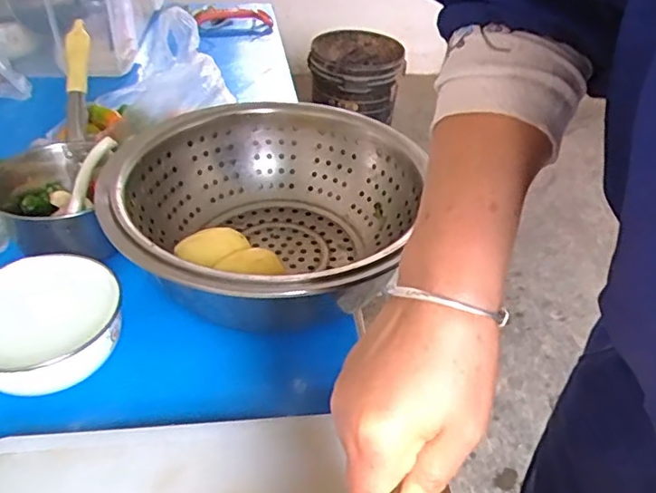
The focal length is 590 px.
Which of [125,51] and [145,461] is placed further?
[125,51]

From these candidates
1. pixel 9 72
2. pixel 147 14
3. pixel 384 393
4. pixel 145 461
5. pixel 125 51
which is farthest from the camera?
pixel 147 14

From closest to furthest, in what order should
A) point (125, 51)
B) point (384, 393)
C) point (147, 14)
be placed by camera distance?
1. point (384, 393)
2. point (125, 51)
3. point (147, 14)

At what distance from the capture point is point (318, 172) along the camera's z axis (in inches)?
29.37

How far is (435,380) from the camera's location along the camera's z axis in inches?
10.63

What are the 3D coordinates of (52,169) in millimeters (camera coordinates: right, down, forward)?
(-339, -94, 727)

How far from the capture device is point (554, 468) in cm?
47.9

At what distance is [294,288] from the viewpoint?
48.4 centimetres

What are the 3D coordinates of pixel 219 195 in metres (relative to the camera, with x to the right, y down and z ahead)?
(-0.133, -0.063, 0.721)

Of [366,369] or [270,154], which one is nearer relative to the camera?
[366,369]

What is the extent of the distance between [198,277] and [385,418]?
0.838 feet

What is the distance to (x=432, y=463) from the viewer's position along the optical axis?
0.281 meters

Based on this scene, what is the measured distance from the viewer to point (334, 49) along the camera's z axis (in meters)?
2.085

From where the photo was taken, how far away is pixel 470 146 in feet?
1.031

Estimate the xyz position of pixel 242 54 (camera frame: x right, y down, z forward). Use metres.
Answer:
(-0.178, -0.395, 1.219)

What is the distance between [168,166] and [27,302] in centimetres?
22.3

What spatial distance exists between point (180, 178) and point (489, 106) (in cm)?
46.3

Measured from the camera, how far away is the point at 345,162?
729mm

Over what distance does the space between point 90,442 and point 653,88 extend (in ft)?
1.359

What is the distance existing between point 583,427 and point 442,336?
8.75 inches

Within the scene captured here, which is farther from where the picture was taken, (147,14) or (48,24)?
(147,14)

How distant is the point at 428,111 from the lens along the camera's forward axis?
8.892 feet

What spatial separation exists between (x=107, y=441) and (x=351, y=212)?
39.1 cm
